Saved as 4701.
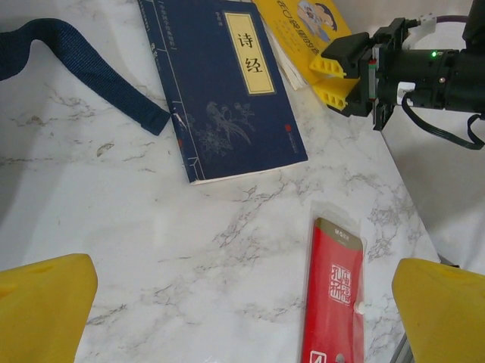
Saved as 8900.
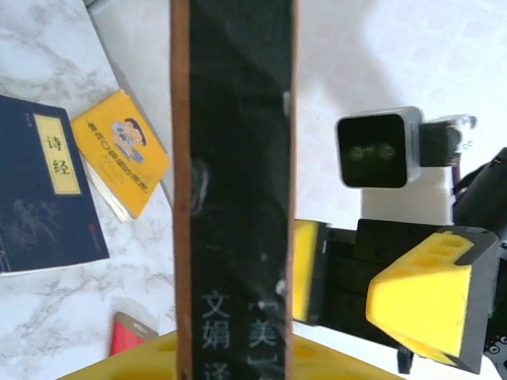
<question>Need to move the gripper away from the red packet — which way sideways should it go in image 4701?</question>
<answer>left</answer>
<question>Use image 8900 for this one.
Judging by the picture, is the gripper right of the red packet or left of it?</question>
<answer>right</answer>
